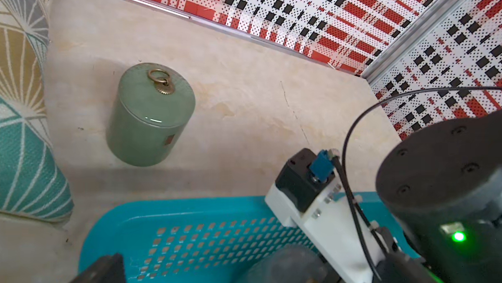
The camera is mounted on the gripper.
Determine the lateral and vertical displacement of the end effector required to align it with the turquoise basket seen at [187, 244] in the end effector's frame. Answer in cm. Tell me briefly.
Move the gripper 5.6 cm left and 12.1 cm down.
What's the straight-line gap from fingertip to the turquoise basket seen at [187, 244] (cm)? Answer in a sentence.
The distance separating the turquoise basket from the fingertips is 17.1 cm.
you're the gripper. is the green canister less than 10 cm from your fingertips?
no
